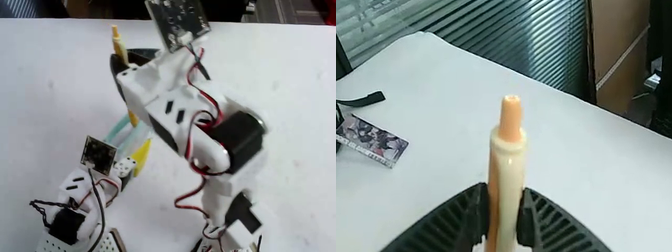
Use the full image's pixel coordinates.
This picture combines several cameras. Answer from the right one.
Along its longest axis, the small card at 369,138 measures 9 centimeters.
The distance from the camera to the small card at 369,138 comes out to 54 centimeters.
